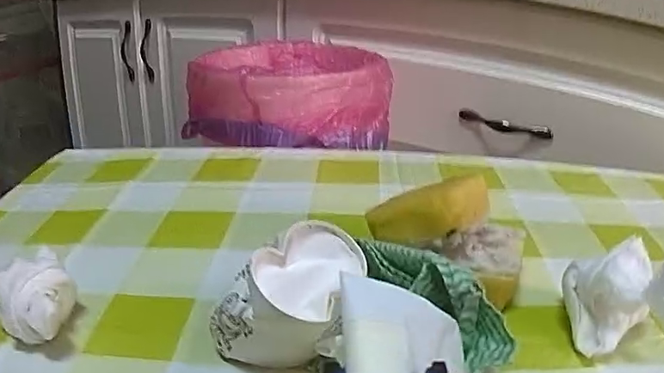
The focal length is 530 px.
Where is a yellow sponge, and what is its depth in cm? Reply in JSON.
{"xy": [424, 214], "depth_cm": 29.5}
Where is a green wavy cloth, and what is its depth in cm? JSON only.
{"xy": [439, 279], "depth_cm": 26.0}
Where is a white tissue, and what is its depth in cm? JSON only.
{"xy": [33, 295], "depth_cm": 24.1}
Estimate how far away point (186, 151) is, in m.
0.52
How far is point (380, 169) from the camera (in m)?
0.49
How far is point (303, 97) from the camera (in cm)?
53.1
